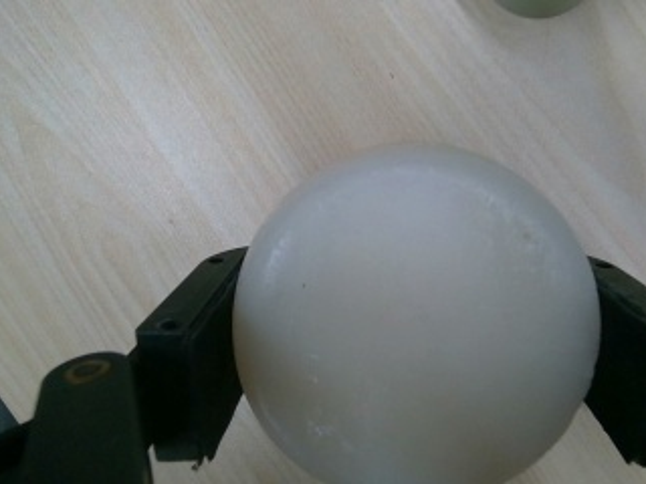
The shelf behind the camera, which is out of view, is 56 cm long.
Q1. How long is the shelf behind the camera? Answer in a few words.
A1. 56 cm

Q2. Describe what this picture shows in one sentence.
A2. A smooth, round, whitish object sits between two black gripper jaws above a light wood-grain surface, with part of a greenish object at the top edge.

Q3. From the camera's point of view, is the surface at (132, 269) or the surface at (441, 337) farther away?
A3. the surface at (132, 269)

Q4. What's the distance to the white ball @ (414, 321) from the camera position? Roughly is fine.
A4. 7 cm

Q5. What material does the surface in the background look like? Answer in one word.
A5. Wood

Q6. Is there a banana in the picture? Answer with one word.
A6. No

